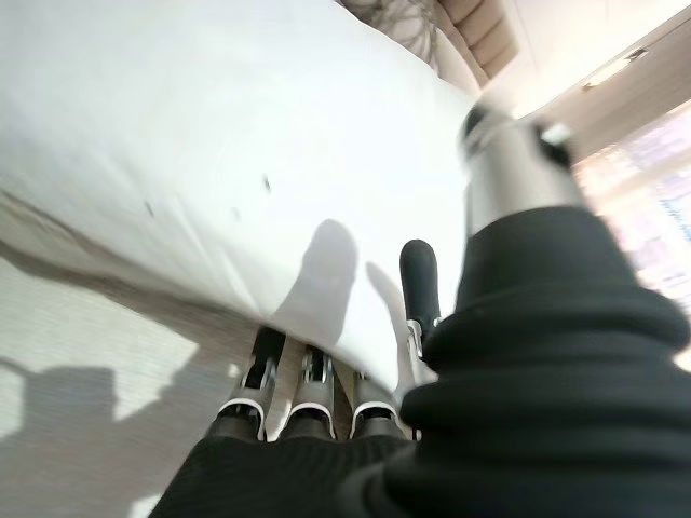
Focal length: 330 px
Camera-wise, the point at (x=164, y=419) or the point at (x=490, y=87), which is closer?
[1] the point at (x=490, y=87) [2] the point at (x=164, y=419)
2
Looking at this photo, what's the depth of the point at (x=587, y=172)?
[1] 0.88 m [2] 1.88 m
2
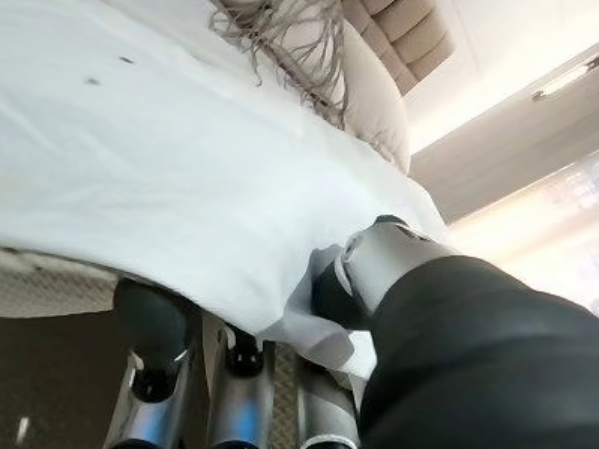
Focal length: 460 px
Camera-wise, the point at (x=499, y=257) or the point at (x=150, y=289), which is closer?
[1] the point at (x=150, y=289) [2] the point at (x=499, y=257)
1
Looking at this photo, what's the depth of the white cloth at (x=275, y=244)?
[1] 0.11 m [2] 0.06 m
1
